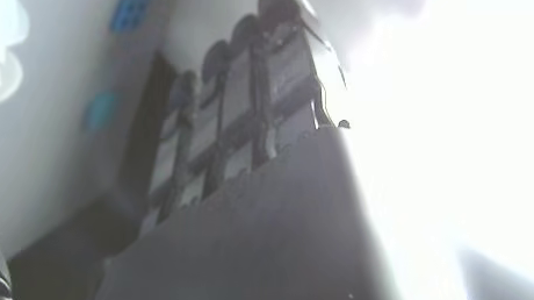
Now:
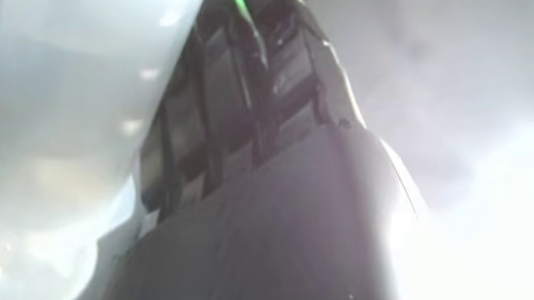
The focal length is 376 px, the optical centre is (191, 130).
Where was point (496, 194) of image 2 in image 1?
[363, 54]
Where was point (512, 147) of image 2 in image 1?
[369, 9]
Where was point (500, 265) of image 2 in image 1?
[376, 118]
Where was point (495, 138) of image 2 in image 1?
[355, 3]
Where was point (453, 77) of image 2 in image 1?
out of view
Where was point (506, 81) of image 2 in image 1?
out of view
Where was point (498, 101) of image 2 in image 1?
out of view
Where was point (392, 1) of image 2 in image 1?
out of view
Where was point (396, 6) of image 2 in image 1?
out of view
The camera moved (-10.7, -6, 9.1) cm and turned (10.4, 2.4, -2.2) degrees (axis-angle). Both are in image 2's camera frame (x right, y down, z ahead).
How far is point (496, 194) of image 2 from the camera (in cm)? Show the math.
Same point in image 1: (363, 54)
Lens distortion: small
With the camera's turn undone = (363, 54) rotated by (-10.4, -2.4, 2.2) degrees = (343, 130)
Disparity in x = 343 - 496 = -153 px
Pixels from centre = 343 - 191 = 152 px
Depth = (focal length · move right - pixels from centre · move ahead) / disparity = (376 · (-10.7) - 152 · 9.1) / (-153) = (-4023.2 - 1383.2) / (-153) = -5406.4 / (-153) = 35.3 cm
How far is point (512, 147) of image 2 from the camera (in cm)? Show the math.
Same point in image 1: (369, 9)
Lens distortion: small
With the camera's turn undone = (369, 9) rotated by (-10.4, -2.4, 2.2) degrees = (347, 89)
Disparity in x = 347 - 512 = -165 px
Pixels from centre = 347 - 191 = 156 px
Depth = (focal length · move right - pixels from centre · move ahead) / disparity = (376 · (-10.7) - 156 · 9.1) / (-165) = (-4023.2 - 1419.6) / (-165) = -5442.8 / (-165) = 33.0 cm
